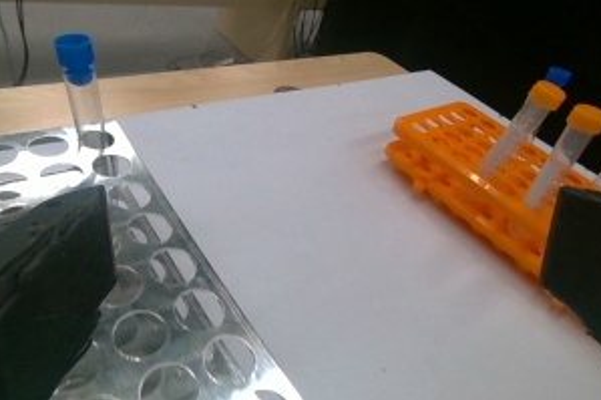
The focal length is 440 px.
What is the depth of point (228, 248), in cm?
29.3
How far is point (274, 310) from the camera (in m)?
0.265
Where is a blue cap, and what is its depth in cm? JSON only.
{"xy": [73, 45], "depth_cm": 19.4}
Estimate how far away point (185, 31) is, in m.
2.213
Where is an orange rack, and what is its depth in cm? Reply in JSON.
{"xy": [449, 135], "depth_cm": 39.7}
